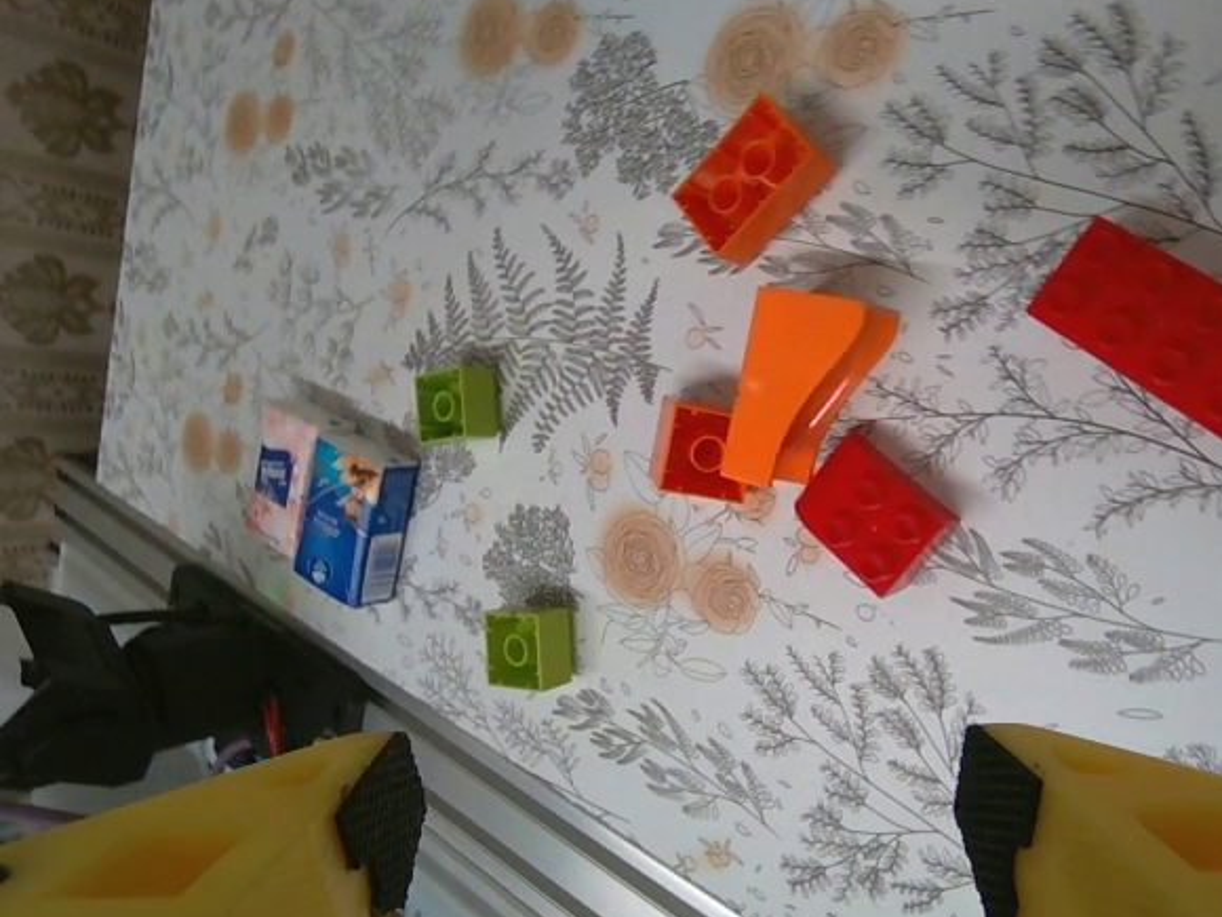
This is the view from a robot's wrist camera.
(1) A puck slides from the small red block at pixel 875,513 horizontally toward the right border of the image. Will it go over the image's central vertical line?
Solution: no
(2) Suppose the image is a map with north at the bottom. Is the packet at pixel 338,509 north of the orange square at pixel 749,176?
Solution: yes
(3) When a scanner sweeps this picture from top to bottom, does it reach the small red block at pixel 875,513 later than the orange square at pixel 749,176?
Solution: yes
(4) After a left-right mirror of this image, would the small red block at pixel 875,513 sit in the left or right half?
Solution: left
(5) Of left or right, which half of the picture lacks the packet at pixel 338,509?
Solution: right
(6) Hit the packet at pixel 338,509 sideways toward the nearest side edge of the frame. Which way is that, left or right?
Solution: left
